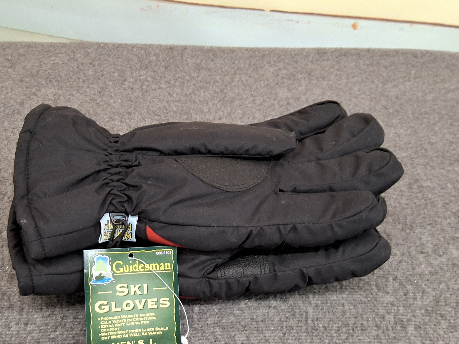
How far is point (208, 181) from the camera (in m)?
0.27
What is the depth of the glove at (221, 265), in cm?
31.1
